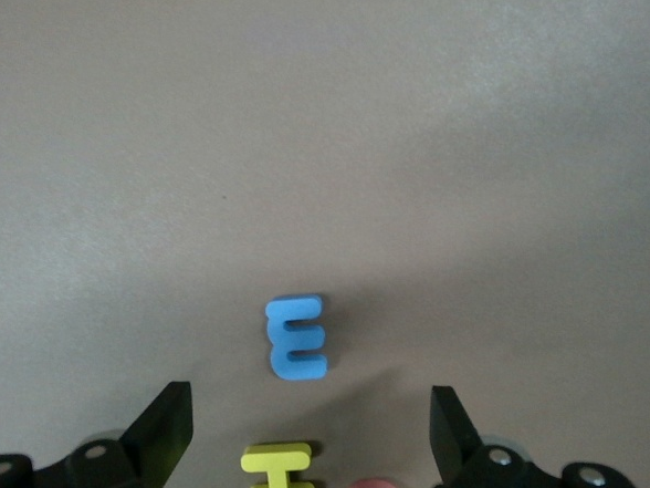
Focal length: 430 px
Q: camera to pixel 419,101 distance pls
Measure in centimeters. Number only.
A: 17.8
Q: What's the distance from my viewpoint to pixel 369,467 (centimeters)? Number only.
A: 20.0
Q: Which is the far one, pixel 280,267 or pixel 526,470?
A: pixel 280,267
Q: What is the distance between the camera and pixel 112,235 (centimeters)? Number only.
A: 19.3
